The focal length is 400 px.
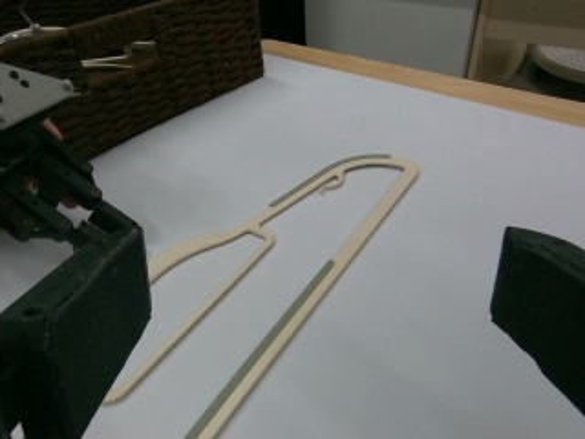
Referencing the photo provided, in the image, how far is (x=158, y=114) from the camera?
1.460ft

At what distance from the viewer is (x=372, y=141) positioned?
0.386m

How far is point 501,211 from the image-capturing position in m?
0.297

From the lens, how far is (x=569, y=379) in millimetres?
77

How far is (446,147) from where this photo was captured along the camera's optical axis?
1.199ft

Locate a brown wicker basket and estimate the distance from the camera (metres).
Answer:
(174, 55), 0.429 metres

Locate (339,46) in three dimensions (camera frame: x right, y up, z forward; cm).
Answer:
(19.4, 72.3, 166.2)

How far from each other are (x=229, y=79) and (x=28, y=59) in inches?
8.72

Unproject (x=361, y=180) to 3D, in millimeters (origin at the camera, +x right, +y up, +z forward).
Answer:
(59, 34, 342)

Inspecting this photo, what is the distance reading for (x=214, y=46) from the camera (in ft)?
1.507

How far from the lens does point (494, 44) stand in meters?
1.437

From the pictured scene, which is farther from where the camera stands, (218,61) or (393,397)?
(218,61)

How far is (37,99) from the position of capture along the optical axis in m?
0.246

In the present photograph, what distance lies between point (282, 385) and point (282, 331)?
32mm

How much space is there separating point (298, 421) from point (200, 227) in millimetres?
170

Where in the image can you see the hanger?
[300,302]

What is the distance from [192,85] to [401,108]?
9.41 inches

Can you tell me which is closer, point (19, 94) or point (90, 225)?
point (19, 94)

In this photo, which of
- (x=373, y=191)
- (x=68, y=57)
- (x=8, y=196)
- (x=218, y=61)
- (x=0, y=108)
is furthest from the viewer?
(x=218, y=61)
